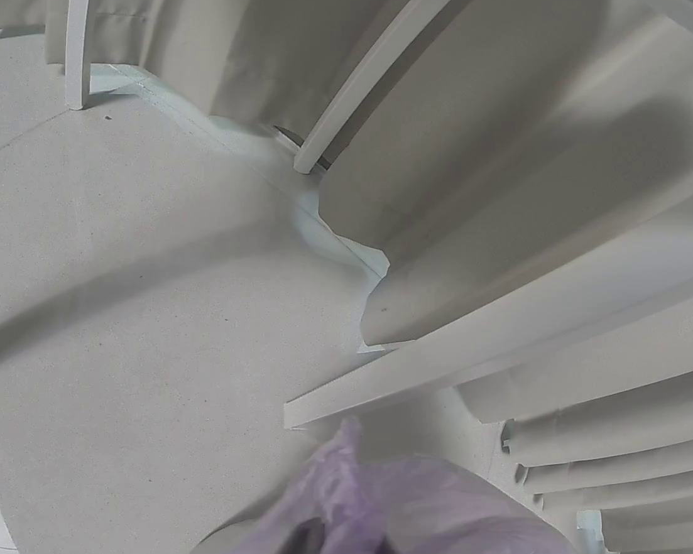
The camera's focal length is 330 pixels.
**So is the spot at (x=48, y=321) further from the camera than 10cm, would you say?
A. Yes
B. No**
A. Yes

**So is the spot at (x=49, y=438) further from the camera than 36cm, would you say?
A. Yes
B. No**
B. No

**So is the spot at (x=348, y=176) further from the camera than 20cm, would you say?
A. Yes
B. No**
A. Yes

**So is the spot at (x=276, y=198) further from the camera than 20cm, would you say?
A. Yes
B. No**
A. Yes

